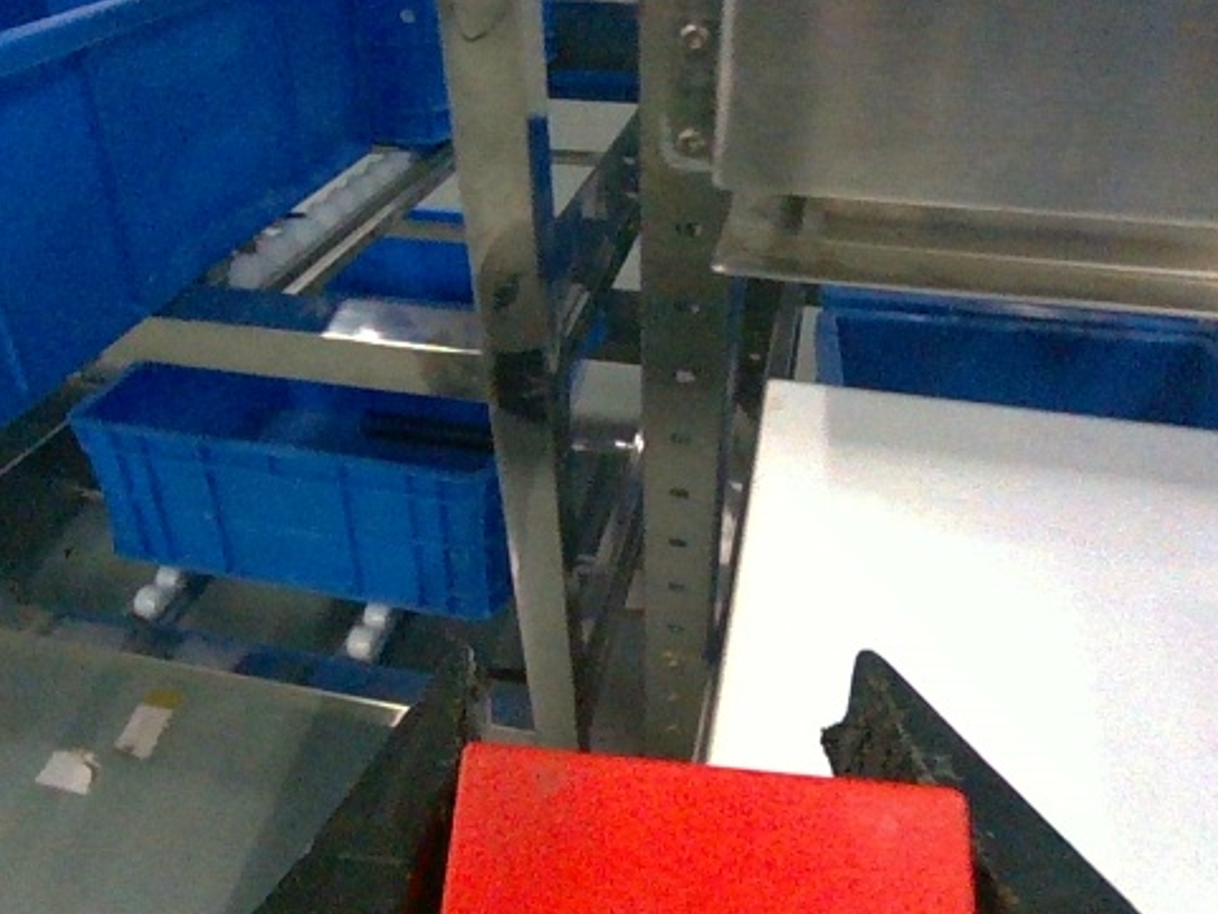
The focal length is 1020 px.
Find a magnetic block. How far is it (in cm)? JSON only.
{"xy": [700, 902], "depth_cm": 6.4}
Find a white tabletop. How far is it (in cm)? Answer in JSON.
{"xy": [1029, 588], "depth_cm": 37.9}
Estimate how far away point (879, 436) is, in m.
0.44
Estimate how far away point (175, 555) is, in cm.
100.6
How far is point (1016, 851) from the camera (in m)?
0.07
